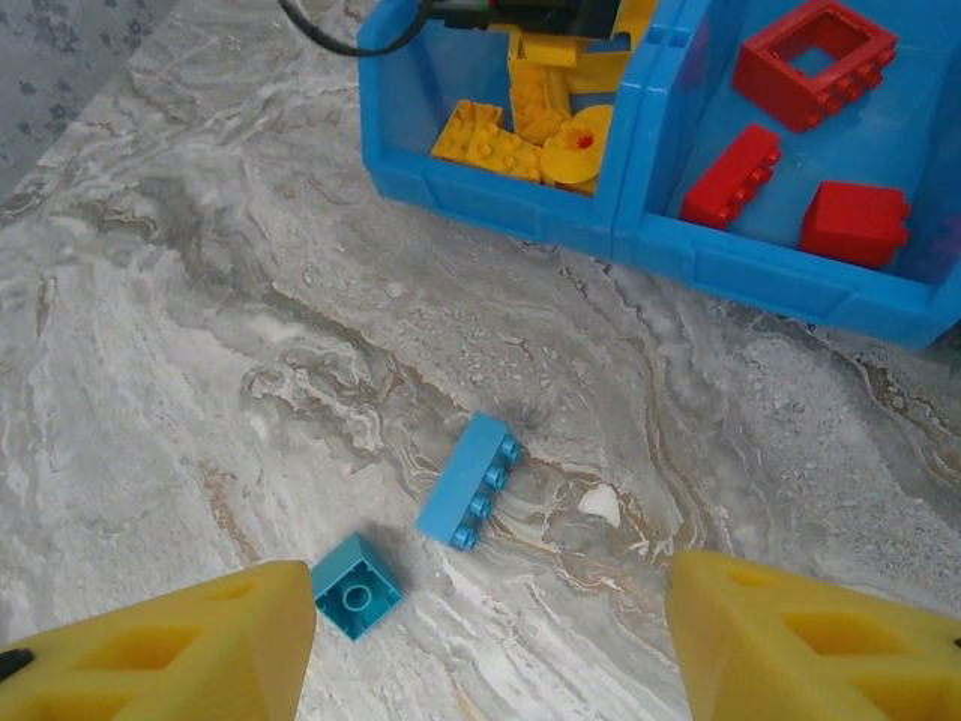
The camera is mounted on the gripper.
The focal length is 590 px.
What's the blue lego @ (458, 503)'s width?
around 27 mm

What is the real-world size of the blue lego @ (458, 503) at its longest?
around 62 mm

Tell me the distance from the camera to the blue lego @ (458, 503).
around 274 mm

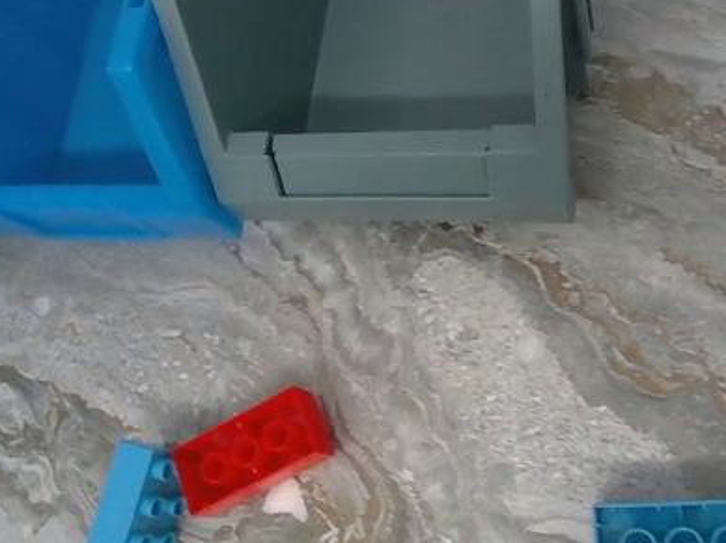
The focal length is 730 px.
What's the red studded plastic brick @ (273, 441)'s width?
around 33 mm

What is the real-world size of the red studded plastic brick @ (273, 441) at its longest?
around 67 mm

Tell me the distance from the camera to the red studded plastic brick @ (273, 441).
around 311 mm

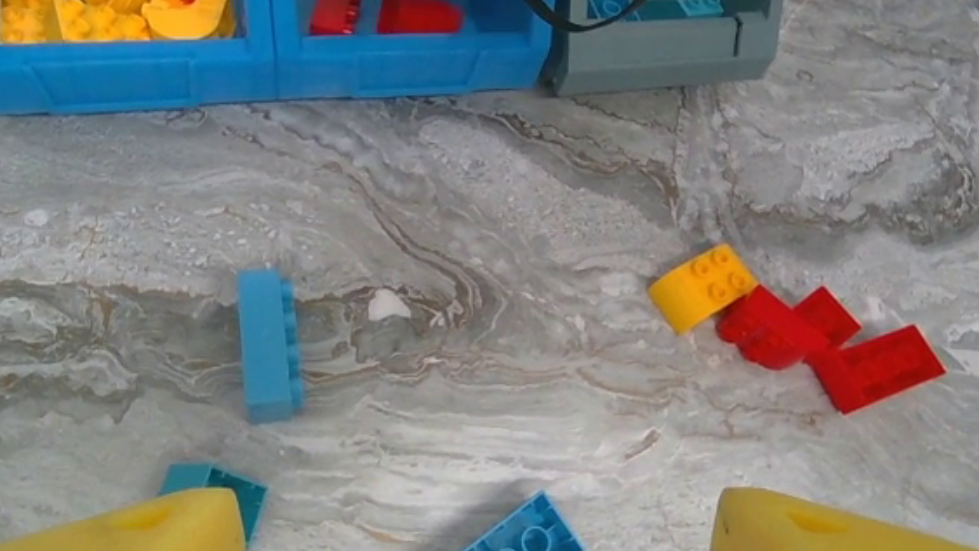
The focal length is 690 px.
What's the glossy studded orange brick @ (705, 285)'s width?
around 31 mm

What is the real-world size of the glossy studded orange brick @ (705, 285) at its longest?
around 57 mm

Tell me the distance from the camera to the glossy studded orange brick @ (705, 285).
around 377 mm

